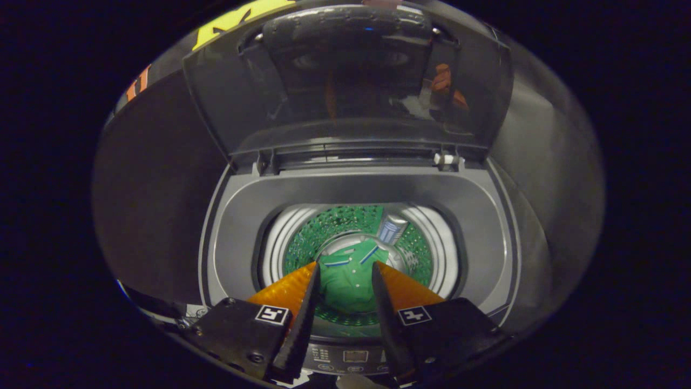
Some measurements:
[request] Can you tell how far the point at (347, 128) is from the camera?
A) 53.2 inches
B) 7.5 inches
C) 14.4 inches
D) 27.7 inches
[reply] B)
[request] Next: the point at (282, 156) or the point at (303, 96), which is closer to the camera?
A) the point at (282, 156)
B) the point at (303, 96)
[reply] B)
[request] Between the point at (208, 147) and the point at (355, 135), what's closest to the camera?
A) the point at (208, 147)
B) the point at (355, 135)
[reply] B)
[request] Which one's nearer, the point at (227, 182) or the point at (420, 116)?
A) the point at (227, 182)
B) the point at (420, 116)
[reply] B)
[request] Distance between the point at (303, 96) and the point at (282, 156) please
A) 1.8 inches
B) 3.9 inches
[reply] B)
